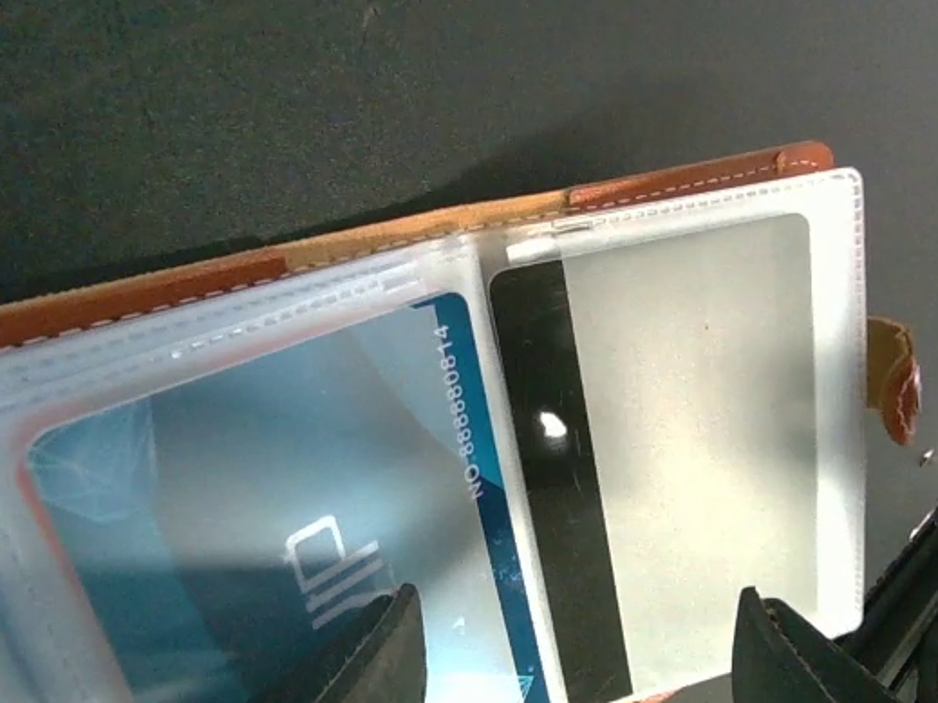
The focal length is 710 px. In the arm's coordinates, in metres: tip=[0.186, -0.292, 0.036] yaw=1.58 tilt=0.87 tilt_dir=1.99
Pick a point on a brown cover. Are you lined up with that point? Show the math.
Brown cover: at (28, 320)
Spot straight below the gripper: (496, 597)
Gap right in the image: about -0.054 m
Gap up in the image: about 0.042 m
Image right, in the arm's axes = (cos(yaw), sin(yaw)) = (cos(1.58), sin(1.58)) = (-0.009, 1.000)
Image up, in the arm's axes = (-sin(yaw), cos(yaw)) = (-1.000, -0.009)
Move = gap right * image right + gap up * image up = -0.054 * (-0.009, 1.000) + 0.042 * (-1.000, -0.009) = (-0.042, -0.054) m
Target = tip + move = (0.186, -0.292) + (-0.042, -0.054) = (0.144, -0.346) m
Length of the move = sqrt((-0.042)^2 + (-0.054)^2) = 0.068 m
Lined up (within 0.02 m)? 0.068 >= 0.02, so no
